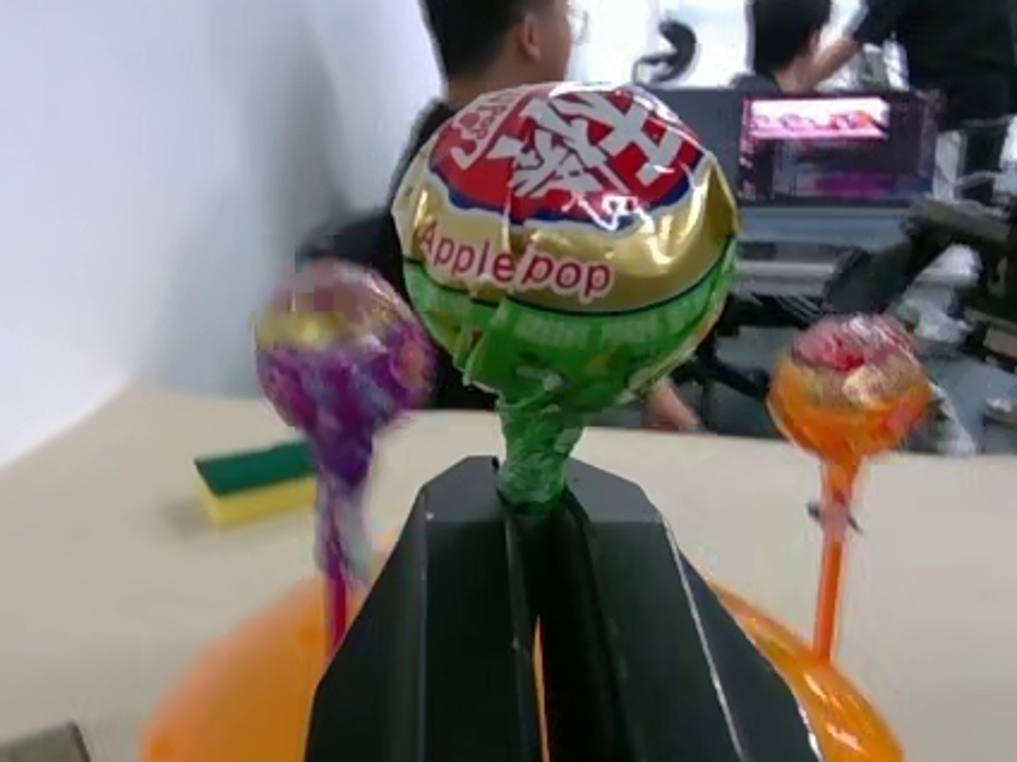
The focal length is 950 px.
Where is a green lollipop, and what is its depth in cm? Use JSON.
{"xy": [562, 212], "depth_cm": 8.1}
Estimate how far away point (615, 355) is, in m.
0.081
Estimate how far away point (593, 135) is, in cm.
8.7
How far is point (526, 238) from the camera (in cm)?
8.1
